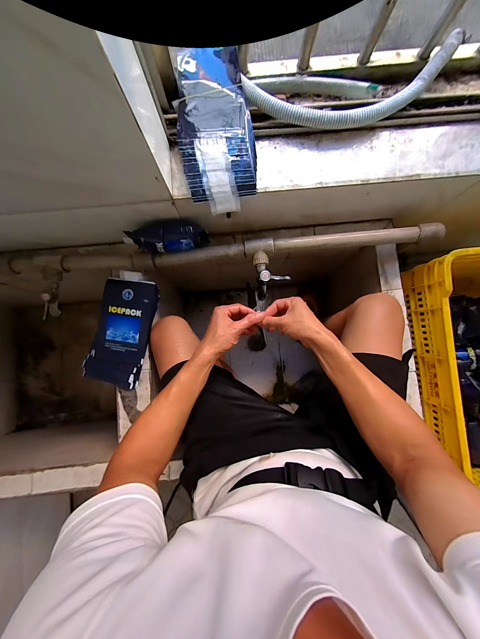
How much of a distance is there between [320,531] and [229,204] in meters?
0.488

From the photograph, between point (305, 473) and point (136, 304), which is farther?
point (136, 304)

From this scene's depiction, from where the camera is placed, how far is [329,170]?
18.02 inches

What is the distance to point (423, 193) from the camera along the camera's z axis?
1.688 ft

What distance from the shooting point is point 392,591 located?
0.563ft

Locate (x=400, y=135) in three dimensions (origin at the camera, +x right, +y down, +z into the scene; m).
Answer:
(0.304, -0.350, 0.462)

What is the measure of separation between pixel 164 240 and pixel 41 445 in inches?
32.99

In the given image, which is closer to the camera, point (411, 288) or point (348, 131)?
point (348, 131)

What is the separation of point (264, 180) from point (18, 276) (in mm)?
637

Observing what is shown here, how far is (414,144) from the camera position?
0.460m

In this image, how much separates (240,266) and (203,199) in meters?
0.338

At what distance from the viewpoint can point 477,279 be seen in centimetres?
81.8

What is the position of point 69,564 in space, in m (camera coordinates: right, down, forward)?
(-0.123, 0.178, 0.177)

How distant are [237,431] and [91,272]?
0.901 metres

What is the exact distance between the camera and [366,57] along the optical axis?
458mm

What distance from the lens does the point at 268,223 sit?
1.857 ft

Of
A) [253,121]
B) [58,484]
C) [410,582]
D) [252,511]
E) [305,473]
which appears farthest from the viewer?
[58,484]

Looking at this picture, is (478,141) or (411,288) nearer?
(478,141)

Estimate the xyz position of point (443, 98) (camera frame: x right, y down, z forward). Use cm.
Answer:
(40.0, -43.4, 47.9)

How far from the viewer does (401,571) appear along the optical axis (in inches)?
7.69

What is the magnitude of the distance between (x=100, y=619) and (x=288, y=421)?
1.275ft

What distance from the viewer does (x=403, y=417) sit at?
339 millimetres

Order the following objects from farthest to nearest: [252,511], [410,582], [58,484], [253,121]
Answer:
1. [58,484]
2. [253,121]
3. [252,511]
4. [410,582]
